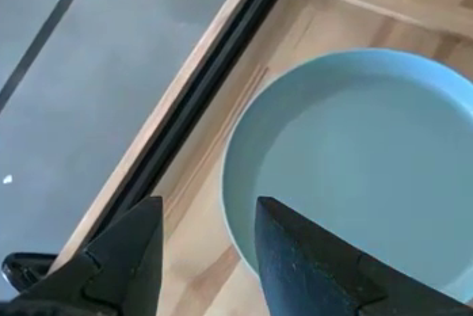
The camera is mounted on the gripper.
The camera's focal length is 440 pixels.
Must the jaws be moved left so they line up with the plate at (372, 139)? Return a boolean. False
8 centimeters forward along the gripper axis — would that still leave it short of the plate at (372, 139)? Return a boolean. True
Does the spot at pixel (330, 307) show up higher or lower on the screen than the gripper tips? Lower
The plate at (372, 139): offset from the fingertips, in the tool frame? 12.8 centimeters to the right, 4.9 centimeters down, 19.4 centimeters forward
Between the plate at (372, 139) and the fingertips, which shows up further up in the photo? The plate at (372, 139)
